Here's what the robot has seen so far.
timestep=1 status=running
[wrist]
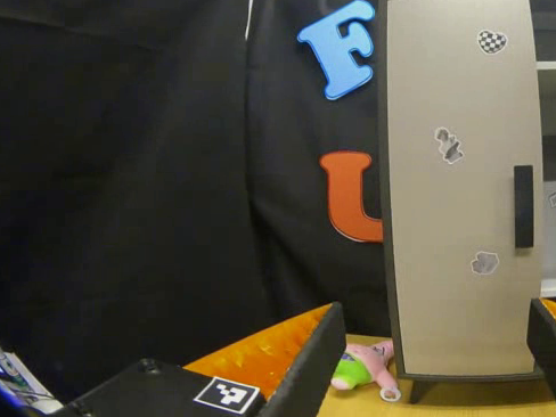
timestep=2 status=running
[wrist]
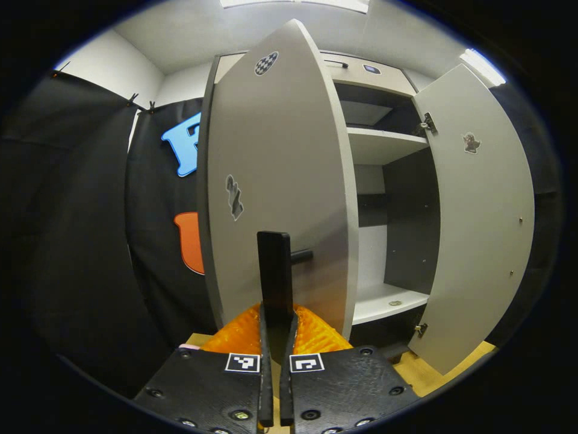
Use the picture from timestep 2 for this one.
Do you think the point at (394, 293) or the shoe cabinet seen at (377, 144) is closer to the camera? shoe cabinet seen at (377, 144)
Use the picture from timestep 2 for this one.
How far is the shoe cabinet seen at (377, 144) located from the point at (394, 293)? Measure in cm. 46.7
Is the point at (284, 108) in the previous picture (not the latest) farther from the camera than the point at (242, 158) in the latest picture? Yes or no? yes
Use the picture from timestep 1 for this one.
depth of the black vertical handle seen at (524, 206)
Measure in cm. 43.3
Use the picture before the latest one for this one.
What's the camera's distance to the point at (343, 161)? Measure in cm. 109.3
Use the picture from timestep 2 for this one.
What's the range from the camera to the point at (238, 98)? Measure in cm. 21.3
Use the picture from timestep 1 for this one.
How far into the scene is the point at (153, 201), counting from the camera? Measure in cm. 92.4
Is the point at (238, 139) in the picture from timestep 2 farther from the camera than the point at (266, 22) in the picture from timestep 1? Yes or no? no
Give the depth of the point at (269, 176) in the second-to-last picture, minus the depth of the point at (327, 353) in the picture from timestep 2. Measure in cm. 113.0
